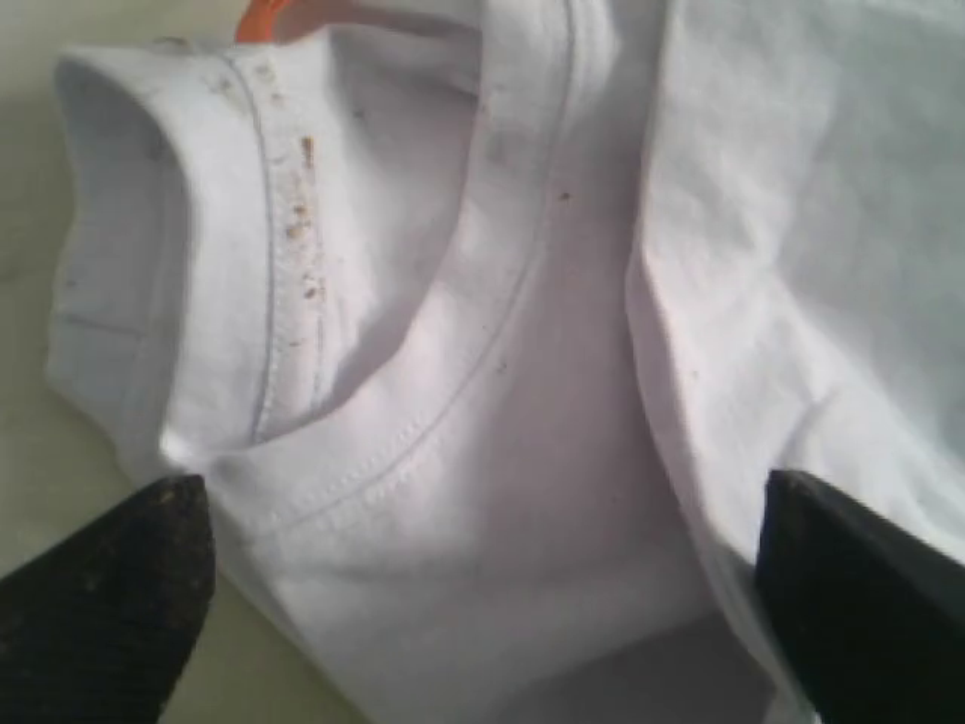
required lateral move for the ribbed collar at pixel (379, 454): Left
